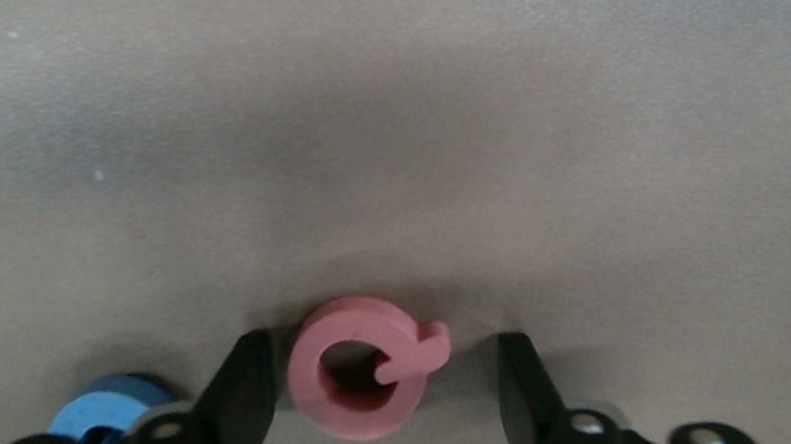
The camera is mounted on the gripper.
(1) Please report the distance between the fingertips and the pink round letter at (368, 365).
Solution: About 12 millimeters.
